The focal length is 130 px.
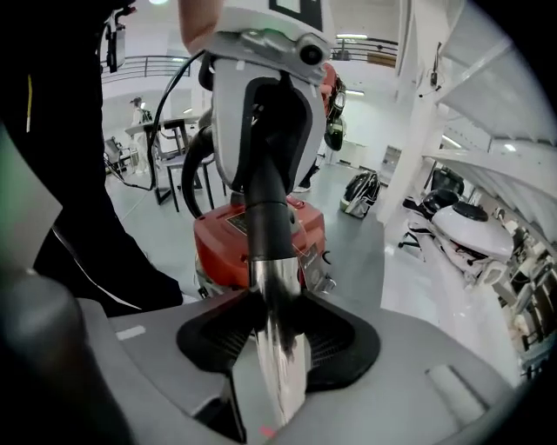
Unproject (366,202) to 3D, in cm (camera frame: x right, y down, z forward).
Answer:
(74.9, -20.4, 98.3)

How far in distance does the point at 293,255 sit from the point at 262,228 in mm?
30

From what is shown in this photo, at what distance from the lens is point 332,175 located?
96.03 inches

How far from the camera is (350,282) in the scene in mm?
599

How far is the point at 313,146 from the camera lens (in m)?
0.102

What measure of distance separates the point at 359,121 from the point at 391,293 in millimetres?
4659

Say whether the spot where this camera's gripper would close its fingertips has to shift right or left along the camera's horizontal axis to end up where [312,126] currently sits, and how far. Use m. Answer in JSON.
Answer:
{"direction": "right", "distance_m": 0.036}

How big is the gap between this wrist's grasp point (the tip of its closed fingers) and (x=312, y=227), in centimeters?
16.4

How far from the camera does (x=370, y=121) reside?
2.838m

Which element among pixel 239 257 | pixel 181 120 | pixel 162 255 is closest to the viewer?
pixel 239 257

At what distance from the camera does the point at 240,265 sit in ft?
0.480

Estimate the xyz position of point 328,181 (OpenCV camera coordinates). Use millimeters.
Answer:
(826, -743, 2031)

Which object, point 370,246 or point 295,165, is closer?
point 295,165

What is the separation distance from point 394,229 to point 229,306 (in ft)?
4.978

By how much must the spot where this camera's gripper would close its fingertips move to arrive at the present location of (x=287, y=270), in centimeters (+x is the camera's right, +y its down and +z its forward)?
(1.3, -2.3, -2.2)

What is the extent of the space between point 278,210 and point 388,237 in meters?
1.501

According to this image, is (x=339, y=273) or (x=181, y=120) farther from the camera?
(x=181, y=120)

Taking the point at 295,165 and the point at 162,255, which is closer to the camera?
the point at 295,165

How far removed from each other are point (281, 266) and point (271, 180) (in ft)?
0.215

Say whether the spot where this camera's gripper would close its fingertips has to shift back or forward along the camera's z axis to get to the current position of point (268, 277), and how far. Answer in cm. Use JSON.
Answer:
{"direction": "back", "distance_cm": 2.4}

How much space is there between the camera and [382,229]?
1.023m

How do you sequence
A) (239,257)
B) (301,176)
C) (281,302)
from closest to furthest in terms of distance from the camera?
1. (281,302)
2. (301,176)
3. (239,257)

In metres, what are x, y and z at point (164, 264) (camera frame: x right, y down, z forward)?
(-0.652, 0.221, 0.590)

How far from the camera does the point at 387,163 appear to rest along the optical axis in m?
3.272

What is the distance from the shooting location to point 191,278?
559 mm

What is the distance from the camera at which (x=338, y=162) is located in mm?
3737

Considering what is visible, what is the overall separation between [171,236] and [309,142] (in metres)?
1.027
